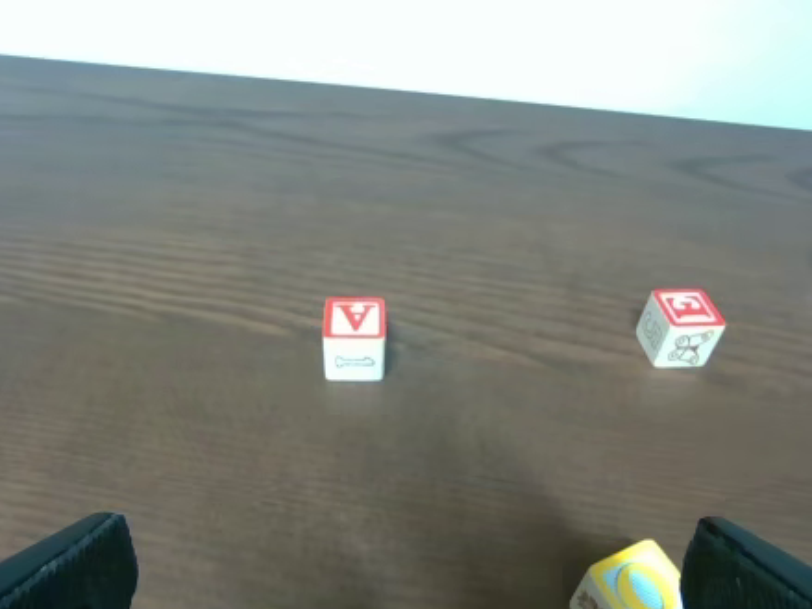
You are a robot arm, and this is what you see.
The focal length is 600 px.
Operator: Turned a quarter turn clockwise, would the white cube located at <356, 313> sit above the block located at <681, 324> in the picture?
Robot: yes
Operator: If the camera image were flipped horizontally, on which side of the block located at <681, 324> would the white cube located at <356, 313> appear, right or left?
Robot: right
